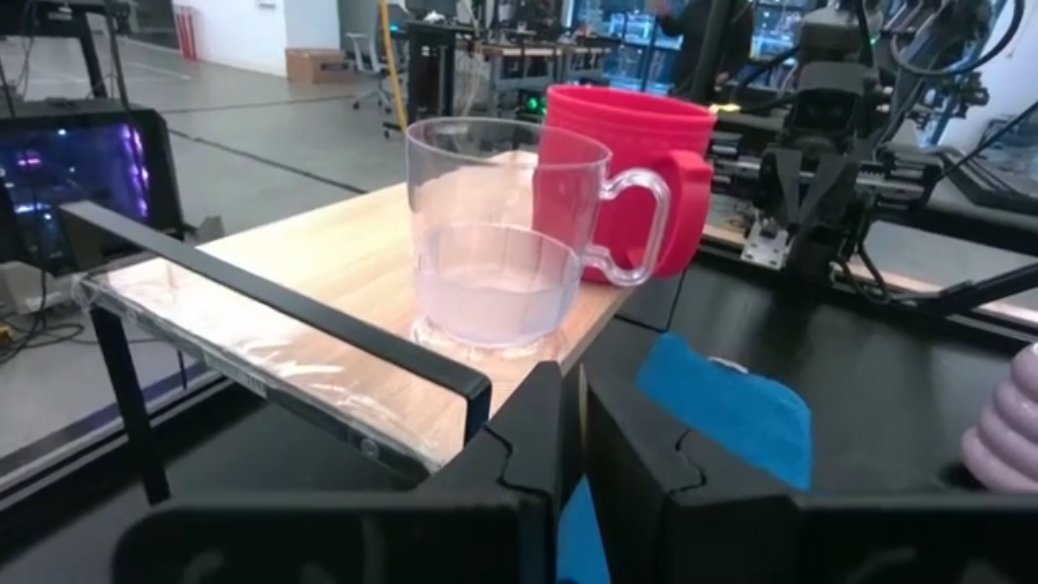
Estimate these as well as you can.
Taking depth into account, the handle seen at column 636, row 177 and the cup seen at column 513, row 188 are 2.0 in apart.
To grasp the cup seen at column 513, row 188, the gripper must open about 3.6 in.
